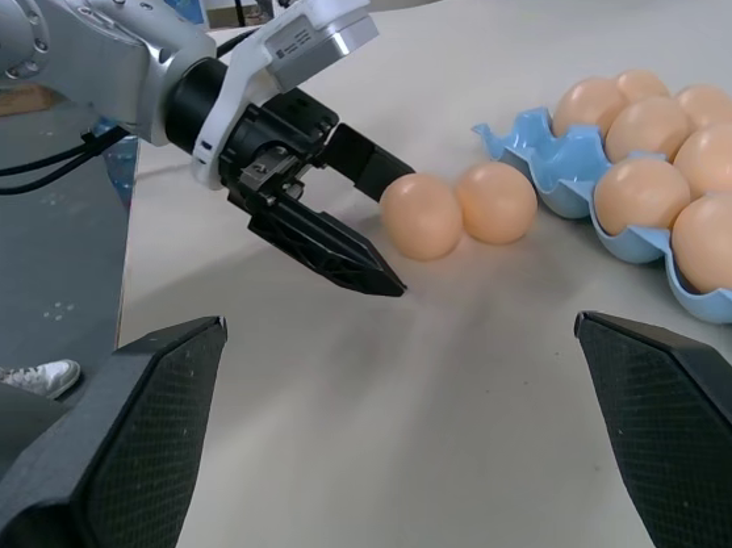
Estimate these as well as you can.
To bring the light blue egg carton at pixel x=564, y=166 to the horizontal middle of the image, push it to the left.
Answer: to be horizontally centred in the photo, the tan egg moves left.
